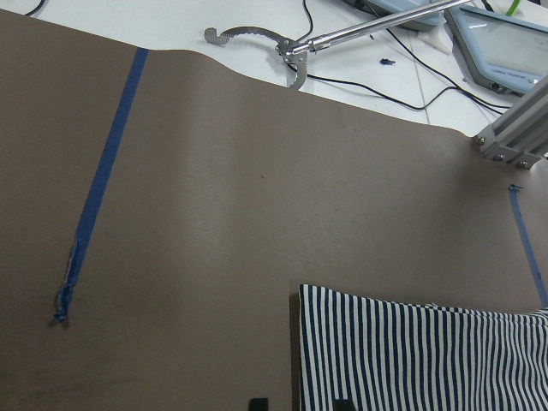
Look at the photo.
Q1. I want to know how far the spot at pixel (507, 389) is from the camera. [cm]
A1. 30.9

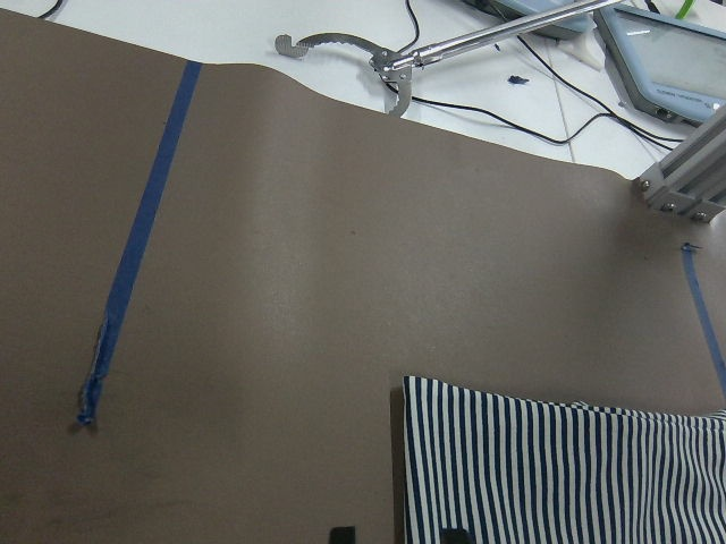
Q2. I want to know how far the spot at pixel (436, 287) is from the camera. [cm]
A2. 33.4

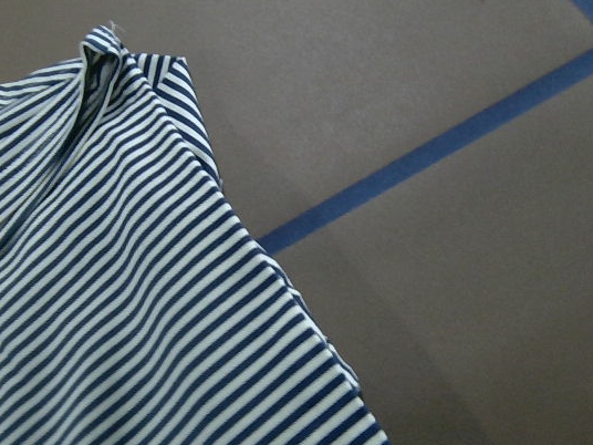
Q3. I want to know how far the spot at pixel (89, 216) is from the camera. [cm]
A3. 22.7

